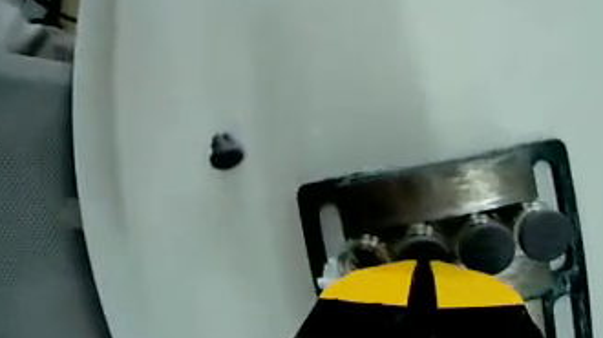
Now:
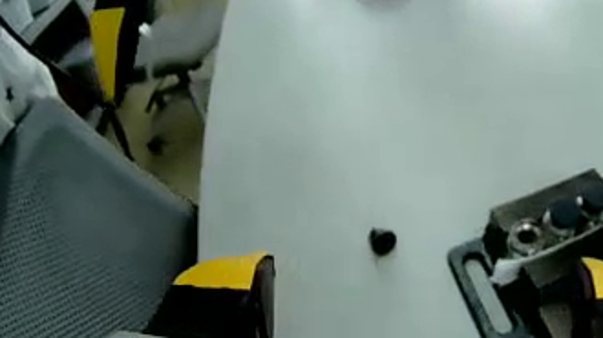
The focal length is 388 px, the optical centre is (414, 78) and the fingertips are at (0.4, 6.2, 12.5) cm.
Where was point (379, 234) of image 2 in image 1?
[222, 150]
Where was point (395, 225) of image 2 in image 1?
[246, 140]
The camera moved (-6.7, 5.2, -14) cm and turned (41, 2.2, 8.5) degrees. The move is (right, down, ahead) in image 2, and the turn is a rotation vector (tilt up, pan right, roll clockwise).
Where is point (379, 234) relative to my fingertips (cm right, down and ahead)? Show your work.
Same point in image 1: (222, 150)
Lens distortion: large, but it mostly cancels out here
Corrected for the turn = (222, 150) rotated by (-41, -2.2, -8.5) degrees = (121, 639)
Shift in y = 639 - 234 = 405 px
Pixels from centre = 639 - 78 = 561 px
Depth = (focal length × move down - pixels from centre × move ahead) / shift = (388 × 5.2 - 561 × (-14)) / 405 = (2017.6 - (-7854)) / 405 = 9871.6 / 405 = 24.4 cm
Right of the camera ≈ -2.4 cm
Down from the camera ≈ 10.4 cm
Offset = (right, down, depth) - fingertips = (-2.4, 10.4, 24.4) - (0.4, 6.2, 12.5) = (-2.8, 4.2, 11.9) cm
Would closing now pinch that exact spot? no
